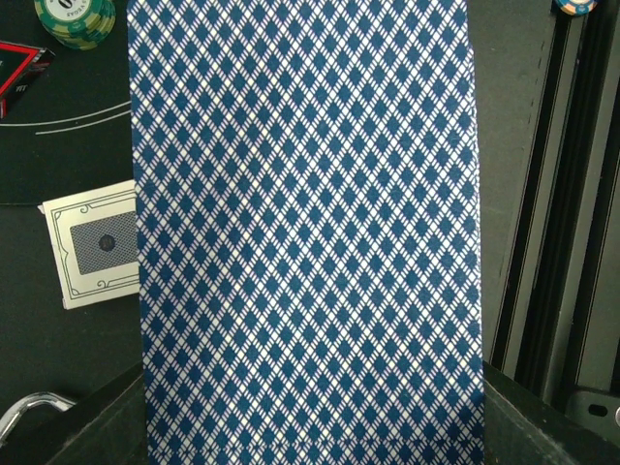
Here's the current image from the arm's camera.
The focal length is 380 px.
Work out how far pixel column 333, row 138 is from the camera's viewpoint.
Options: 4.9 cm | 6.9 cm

6.9 cm

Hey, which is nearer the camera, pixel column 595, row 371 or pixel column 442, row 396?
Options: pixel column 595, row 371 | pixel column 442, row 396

pixel column 442, row 396

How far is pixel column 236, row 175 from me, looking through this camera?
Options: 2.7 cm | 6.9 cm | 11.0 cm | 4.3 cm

6.9 cm

